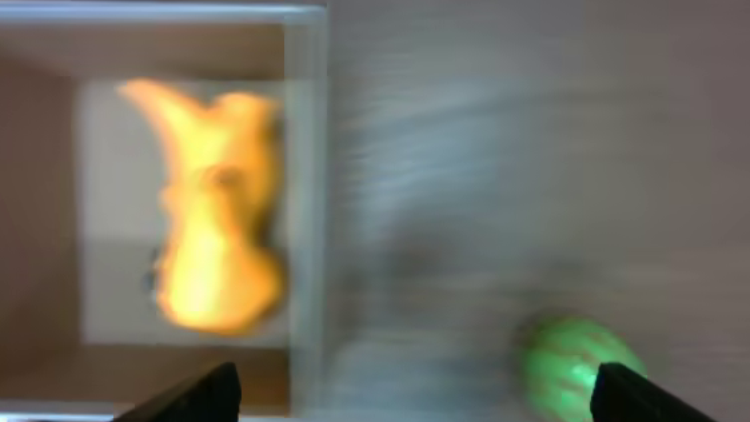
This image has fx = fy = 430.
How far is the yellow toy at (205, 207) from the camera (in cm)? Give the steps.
Actual span ≈ 13.0 cm
Opposite edges: (199, 103), (213, 331)
Span in the image = sqrt((213 - 199)^2 + (331 - 103)^2) = 228 px
Distance from the camera = focal length * actual span / span in the image = 430 * 13.0 / 228 = 24.5 cm
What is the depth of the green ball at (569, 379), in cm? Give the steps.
Actual span ≈ 6.2 cm
Opposite edges: (544, 414), (606, 329)
Span in the image = sqrt((606 - 544)^2 + (414 - 329)^2) = 105 px
Distance from the camera = focal length * actual span / span in the image = 430 * 6.2 / 105 = 25.4 cm
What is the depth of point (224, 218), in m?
0.238
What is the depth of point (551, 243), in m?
0.296
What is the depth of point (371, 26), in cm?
29.4
